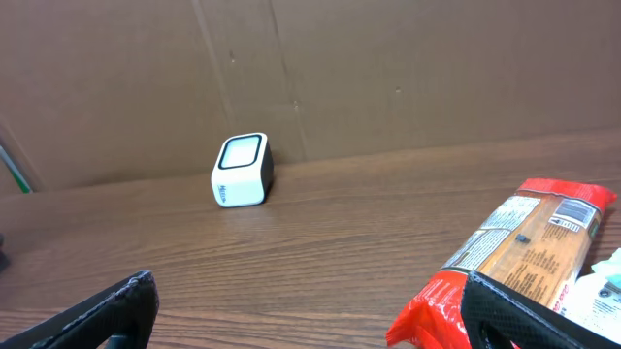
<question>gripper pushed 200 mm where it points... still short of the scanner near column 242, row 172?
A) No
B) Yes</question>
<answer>B) Yes</answer>
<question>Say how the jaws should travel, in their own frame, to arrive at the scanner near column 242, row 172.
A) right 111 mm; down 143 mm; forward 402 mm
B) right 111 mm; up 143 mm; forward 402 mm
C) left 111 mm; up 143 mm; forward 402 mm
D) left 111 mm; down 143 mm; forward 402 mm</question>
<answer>D) left 111 mm; down 143 mm; forward 402 mm</answer>
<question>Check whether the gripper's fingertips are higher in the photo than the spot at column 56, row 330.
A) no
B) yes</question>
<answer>B) yes</answer>
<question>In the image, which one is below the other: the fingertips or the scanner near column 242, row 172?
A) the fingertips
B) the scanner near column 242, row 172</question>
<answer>A) the fingertips</answer>
